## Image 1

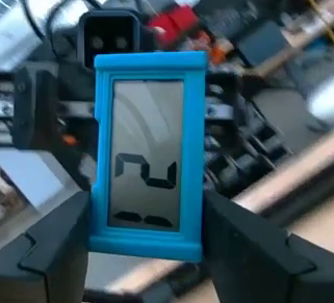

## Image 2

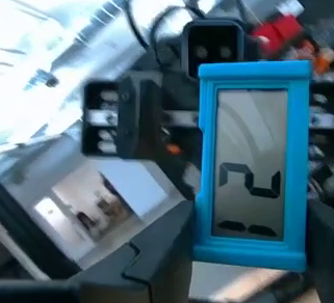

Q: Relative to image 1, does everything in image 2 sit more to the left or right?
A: right
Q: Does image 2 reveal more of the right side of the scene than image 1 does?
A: no
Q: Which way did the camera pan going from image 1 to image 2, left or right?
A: left
